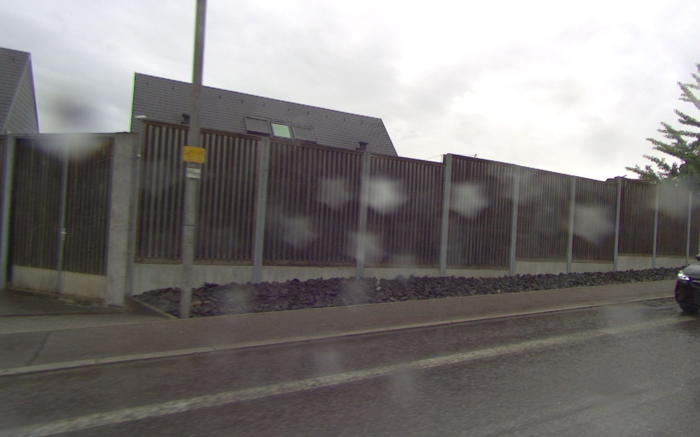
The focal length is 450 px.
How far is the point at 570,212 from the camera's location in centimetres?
1311

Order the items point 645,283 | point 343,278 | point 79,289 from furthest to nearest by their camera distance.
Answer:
1. point 645,283
2. point 343,278
3. point 79,289

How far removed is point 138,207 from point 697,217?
64.7 ft

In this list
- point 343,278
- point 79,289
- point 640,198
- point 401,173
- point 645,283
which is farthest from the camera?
point 640,198

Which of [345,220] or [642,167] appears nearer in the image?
[345,220]

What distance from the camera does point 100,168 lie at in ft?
27.1

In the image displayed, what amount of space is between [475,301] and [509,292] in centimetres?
147

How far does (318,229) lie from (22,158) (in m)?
5.91

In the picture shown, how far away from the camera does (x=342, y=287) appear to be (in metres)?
8.97

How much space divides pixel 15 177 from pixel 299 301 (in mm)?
6319

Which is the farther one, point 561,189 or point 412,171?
point 561,189

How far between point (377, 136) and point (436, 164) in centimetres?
1987

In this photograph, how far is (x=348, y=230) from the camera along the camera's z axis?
990cm

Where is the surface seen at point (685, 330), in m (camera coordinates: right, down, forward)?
(6.36, 2.04, 8.19)

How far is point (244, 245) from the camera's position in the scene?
29.1 feet

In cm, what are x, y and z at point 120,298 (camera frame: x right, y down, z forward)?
(-404, 137, 800)

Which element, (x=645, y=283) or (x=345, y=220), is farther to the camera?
(x=645, y=283)

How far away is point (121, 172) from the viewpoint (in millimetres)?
8031

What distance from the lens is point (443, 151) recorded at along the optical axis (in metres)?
11.0

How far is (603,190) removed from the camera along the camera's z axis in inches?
553

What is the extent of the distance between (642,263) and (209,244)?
14.7 metres

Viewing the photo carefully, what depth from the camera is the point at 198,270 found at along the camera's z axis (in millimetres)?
8400

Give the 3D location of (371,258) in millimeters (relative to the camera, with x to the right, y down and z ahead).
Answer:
(500, 880, 10223)
